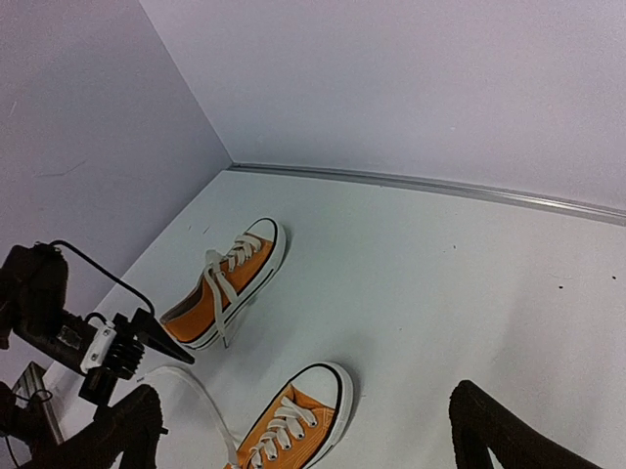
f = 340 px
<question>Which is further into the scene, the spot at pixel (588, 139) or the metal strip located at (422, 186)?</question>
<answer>metal strip located at (422, 186)</answer>
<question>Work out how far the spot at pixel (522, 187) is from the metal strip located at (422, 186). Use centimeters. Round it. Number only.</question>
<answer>17</answer>
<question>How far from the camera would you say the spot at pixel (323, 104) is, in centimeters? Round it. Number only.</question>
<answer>58</answer>
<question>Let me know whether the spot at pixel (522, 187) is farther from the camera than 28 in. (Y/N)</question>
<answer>N</answer>
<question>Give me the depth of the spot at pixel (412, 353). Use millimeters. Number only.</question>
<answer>350</answer>
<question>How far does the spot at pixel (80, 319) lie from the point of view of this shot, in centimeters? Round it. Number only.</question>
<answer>31</answer>
